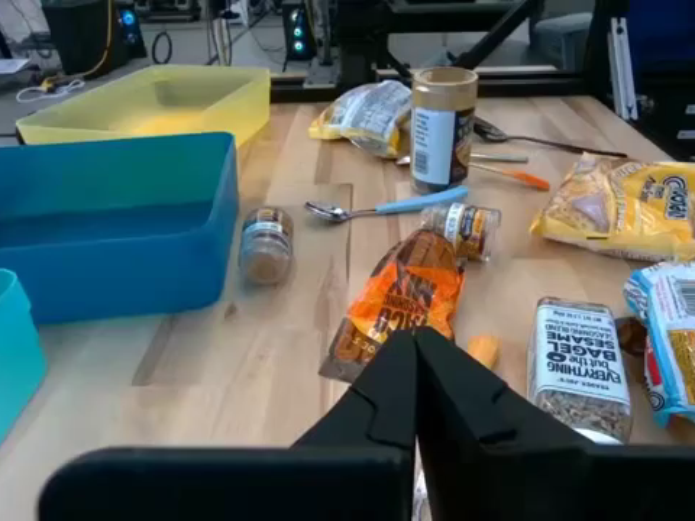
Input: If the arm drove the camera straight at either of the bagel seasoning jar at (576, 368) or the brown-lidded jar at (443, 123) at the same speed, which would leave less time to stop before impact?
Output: The bagel seasoning jar.
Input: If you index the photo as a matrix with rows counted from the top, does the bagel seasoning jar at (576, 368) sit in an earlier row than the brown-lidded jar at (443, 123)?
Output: No.
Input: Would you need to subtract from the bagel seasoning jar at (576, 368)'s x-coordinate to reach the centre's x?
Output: Yes.
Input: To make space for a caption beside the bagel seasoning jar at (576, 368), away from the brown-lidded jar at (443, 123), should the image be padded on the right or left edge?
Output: Right.
